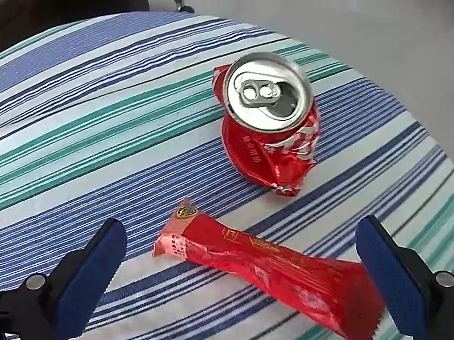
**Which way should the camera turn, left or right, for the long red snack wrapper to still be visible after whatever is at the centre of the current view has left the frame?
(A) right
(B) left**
A

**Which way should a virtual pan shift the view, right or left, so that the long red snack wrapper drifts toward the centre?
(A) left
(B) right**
B

